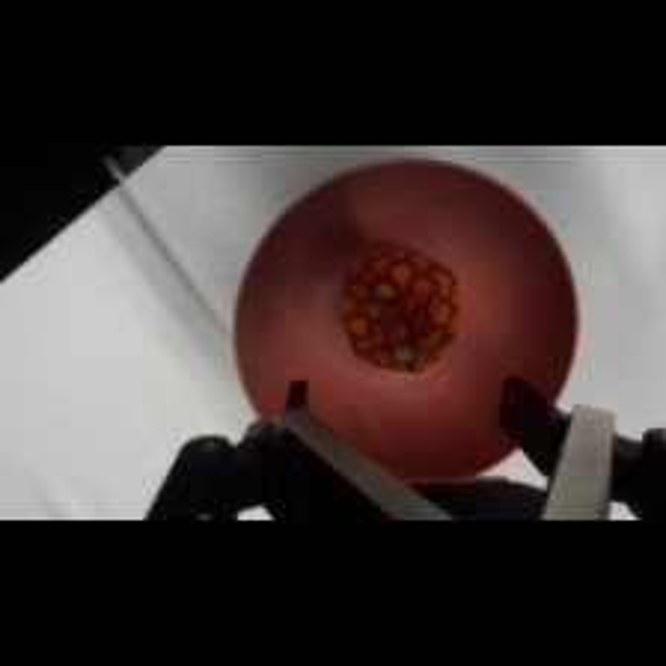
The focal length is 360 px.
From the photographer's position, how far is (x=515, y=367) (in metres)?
0.210

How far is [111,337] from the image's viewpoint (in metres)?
0.250

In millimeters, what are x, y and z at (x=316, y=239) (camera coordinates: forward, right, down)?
(209, -10, -57)

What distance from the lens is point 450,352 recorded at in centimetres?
23.9

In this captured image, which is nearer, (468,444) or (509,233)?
(509,233)

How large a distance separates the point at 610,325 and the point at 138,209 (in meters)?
0.316

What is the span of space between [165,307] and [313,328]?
10.3 centimetres

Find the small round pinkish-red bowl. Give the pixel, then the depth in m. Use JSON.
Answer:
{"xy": [298, 254], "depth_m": 0.208}

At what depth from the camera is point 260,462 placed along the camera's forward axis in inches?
4.03

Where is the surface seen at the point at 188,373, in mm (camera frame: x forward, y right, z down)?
(255, -103, 25)

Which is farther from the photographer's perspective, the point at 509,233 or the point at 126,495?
the point at 126,495

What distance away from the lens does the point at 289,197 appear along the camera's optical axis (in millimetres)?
225

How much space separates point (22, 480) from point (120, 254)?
199 mm

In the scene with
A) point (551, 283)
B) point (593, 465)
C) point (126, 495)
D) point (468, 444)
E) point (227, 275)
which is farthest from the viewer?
point (126, 495)

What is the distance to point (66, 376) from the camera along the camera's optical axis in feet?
0.846

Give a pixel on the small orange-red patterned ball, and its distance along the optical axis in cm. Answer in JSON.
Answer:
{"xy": [399, 307], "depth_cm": 22.6}

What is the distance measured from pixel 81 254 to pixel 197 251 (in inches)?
3.06

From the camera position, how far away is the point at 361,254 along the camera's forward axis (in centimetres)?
22.7

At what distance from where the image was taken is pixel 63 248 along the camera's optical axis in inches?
9.33
